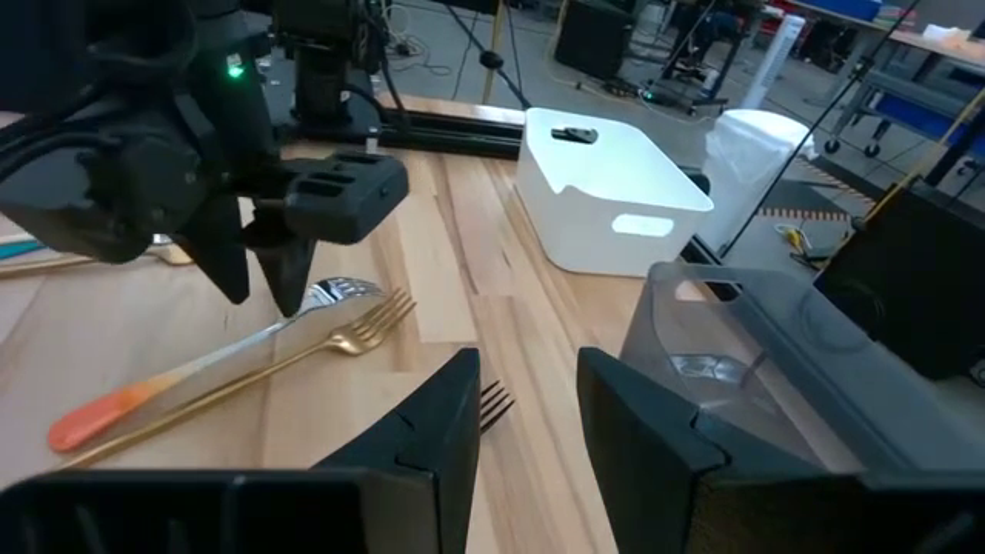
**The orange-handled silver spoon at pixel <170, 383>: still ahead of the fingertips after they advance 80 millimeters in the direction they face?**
Yes.

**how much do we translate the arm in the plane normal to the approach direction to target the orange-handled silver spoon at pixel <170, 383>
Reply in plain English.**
The alignment correction needed for the orange-handled silver spoon at pixel <170, 383> in the gripper frame is 185 millimeters left and 93 millimeters down.

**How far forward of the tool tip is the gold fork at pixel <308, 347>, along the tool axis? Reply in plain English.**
Measured along the approach axis, the fingertips are short of the gold fork at pixel <308, 347> by 185 millimeters.

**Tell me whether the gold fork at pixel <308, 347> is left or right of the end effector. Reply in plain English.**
In this image, the gold fork at pixel <308, 347> sits on the gripper's left.

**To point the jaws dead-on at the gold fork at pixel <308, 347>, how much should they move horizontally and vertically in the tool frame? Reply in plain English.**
Aligning the claw with the gold fork at pixel <308, 347> in gripper coordinates takes 125 millimeters left and 95 millimeters down.

